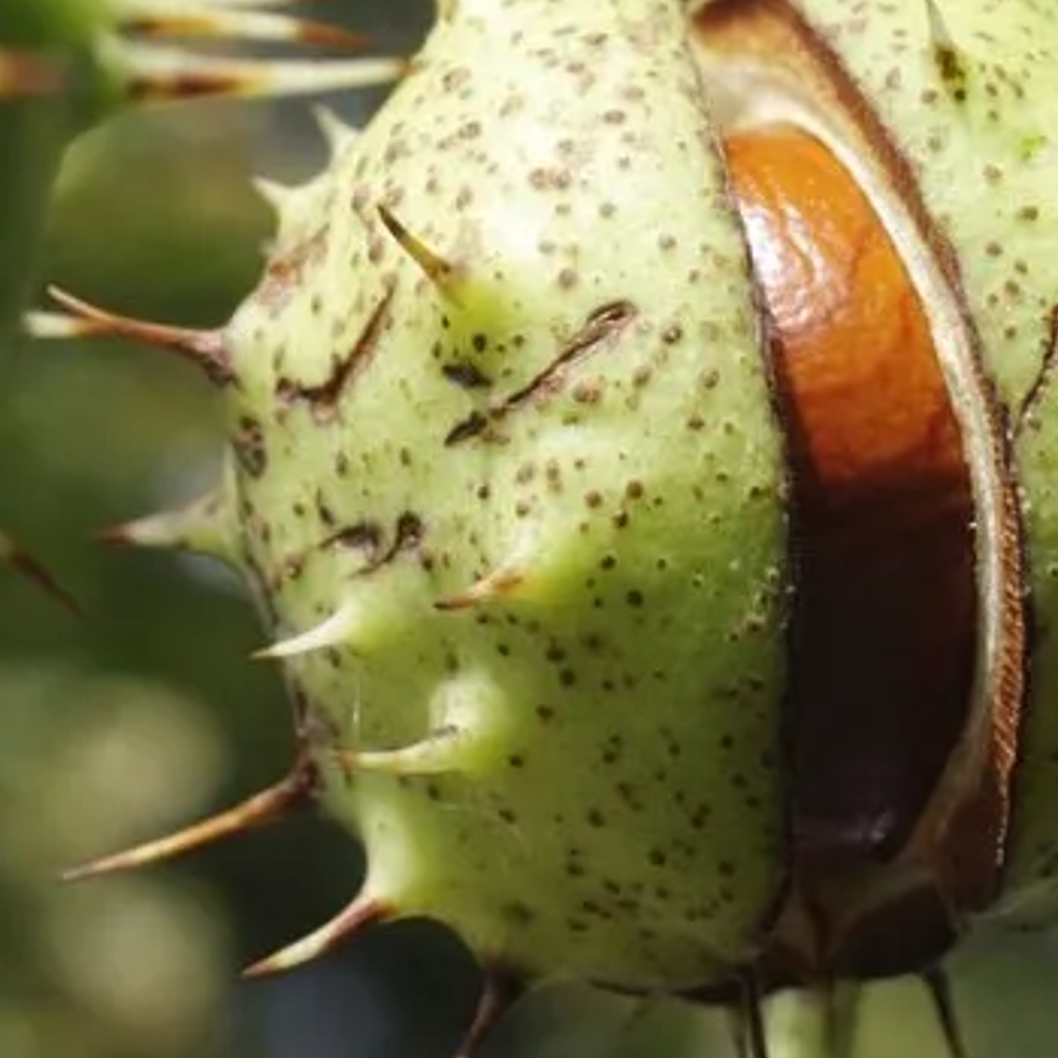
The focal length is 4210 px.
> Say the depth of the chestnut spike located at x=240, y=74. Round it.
Depth: 17 cm.
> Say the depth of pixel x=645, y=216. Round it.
Depth: 18 cm.
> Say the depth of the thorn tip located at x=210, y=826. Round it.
Depth: 19 cm.
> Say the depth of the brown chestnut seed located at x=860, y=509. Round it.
Depth: 19 cm.
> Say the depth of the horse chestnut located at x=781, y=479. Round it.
Depth: 18 cm.
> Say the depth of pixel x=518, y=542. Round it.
Depth: 18 cm.
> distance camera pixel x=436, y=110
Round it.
Maybe 19 cm.
